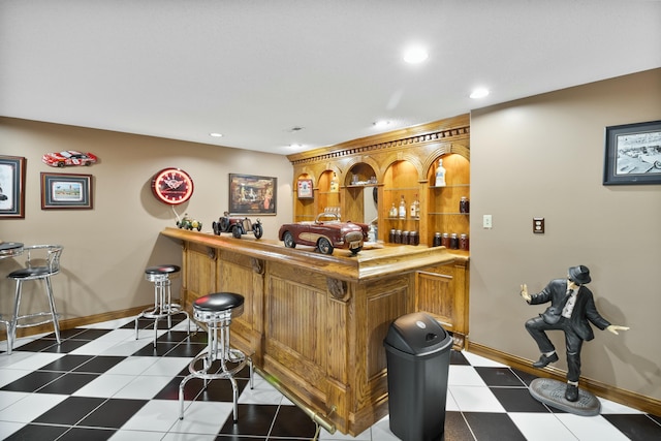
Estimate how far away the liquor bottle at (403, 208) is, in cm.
422.7
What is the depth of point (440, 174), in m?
3.736
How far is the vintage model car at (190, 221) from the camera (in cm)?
420.7
